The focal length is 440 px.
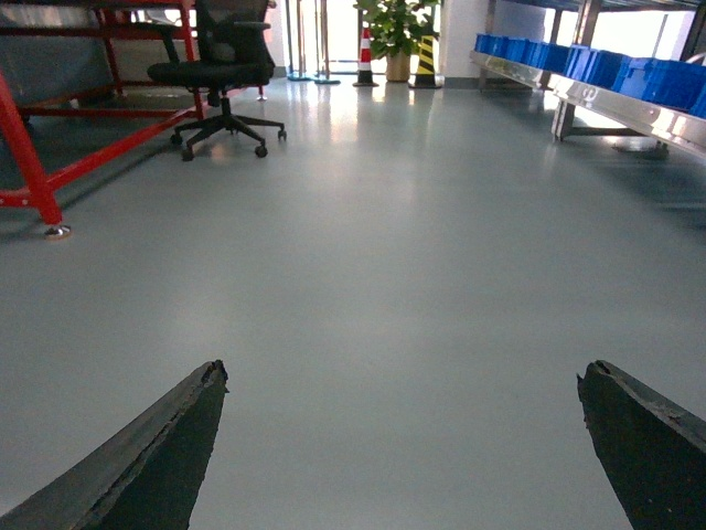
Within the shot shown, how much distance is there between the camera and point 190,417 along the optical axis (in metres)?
0.081

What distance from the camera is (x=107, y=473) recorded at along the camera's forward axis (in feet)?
0.215

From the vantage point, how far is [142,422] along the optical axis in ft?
0.250

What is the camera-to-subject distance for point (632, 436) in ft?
0.275

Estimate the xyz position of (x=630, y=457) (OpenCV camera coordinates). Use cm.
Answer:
(5.2, 3.5, 8.5)

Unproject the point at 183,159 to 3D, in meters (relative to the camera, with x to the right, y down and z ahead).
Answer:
(-0.921, -0.606, 2.296)

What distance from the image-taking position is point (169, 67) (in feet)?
7.125

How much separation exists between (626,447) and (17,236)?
75.03 inches

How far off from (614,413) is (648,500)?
0.051 ft

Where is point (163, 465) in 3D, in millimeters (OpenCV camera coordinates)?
(-33, 31, 73)

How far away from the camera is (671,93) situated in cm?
160.9

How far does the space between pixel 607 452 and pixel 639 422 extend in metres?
0.012

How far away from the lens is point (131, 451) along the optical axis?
7.0 centimetres

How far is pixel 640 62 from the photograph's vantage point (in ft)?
5.559

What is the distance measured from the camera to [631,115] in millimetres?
1732
